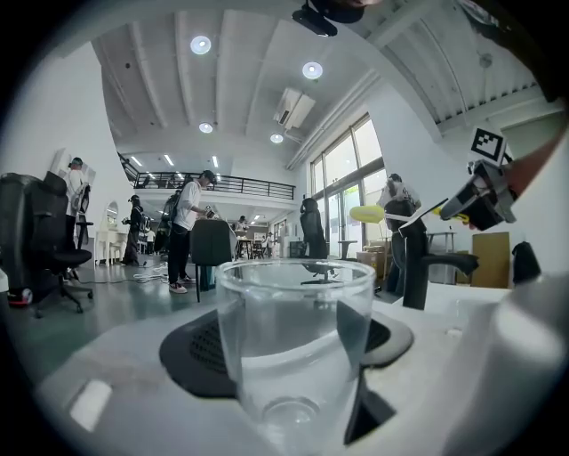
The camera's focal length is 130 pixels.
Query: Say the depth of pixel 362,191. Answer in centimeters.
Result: About 325.3 centimeters.
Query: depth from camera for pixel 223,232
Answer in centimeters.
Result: About 113.5 centimeters.
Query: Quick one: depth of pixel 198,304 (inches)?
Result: About 42.7 inches.
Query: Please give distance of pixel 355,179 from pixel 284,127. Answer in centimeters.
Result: About 392.1 centimeters.
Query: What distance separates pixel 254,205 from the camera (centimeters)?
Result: About 571.4 centimeters.
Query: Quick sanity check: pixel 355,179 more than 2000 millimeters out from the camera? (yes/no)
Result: Yes.
